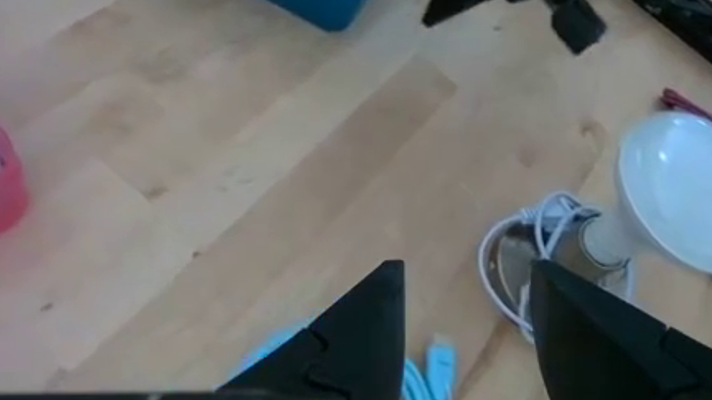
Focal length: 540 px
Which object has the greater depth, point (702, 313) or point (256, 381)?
Point (702, 313).
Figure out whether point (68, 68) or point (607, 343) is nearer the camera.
Point (607, 343).
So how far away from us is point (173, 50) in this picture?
Approx. 16.4 inches.
